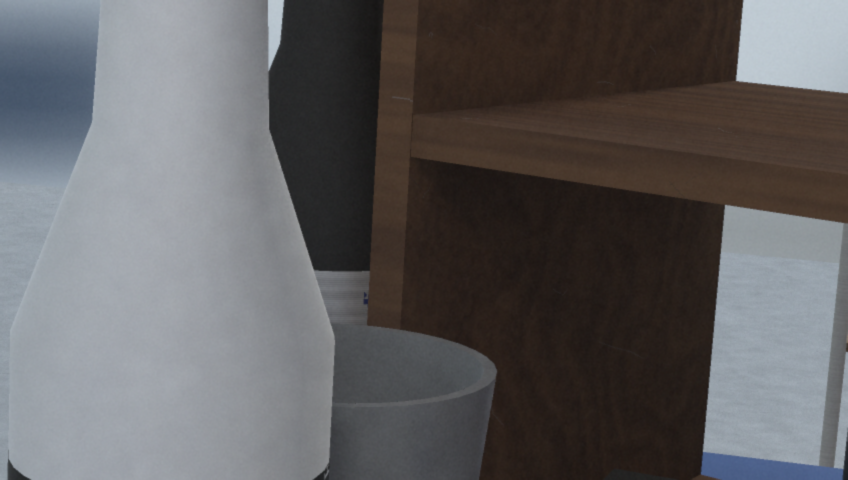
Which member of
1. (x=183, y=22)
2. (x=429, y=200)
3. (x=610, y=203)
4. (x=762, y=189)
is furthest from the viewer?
(x=610, y=203)

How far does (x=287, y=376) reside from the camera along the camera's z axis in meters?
0.31

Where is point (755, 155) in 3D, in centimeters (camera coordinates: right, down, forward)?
(8.2, -2.1, 43.7)

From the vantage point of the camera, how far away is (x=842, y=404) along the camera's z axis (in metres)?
3.41

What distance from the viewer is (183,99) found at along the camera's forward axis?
12.00 inches

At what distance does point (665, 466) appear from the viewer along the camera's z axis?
649mm

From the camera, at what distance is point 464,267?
51.5 cm

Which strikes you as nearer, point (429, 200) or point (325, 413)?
point (325, 413)

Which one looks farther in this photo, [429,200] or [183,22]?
[429,200]

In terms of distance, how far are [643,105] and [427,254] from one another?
3.62 inches

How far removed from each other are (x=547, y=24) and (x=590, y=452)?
0.15 m

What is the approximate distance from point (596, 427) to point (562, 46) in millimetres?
137

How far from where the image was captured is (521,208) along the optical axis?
0.54 m

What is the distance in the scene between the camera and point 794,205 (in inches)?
16.57

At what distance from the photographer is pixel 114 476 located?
0.30 metres

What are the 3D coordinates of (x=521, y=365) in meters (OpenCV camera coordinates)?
(0.031, 0.039, 0.551)

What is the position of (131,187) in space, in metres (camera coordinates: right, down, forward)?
(-0.051, -0.009, 0.305)

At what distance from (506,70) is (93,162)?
225 mm

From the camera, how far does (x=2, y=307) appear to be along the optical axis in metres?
3.80

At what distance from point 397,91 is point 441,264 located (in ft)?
0.18

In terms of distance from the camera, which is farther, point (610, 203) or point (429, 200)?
point (610, 203)

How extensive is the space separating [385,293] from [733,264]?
14.302 ft

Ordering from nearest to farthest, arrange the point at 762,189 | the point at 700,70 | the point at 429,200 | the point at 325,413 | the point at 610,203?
the point at 325,413 < the point at 762,189 < the point at 429,200 < the point at 610,203 < the point at 700,70
